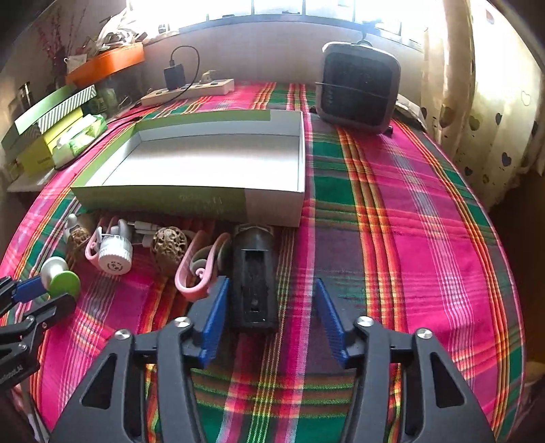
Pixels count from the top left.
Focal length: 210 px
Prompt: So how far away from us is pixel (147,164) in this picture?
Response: about 8.5 inches

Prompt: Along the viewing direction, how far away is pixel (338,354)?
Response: about 2.7 inches

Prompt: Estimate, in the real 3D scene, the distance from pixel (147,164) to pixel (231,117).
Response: about 4.6 inches

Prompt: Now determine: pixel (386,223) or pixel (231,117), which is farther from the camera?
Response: pixel (231,117)

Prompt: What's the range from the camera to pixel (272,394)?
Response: about 3.4 inches

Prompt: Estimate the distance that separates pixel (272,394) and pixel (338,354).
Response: about 1.9 inches

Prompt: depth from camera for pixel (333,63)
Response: about 8.1 inches

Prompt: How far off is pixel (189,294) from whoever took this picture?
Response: about 4.2 inches

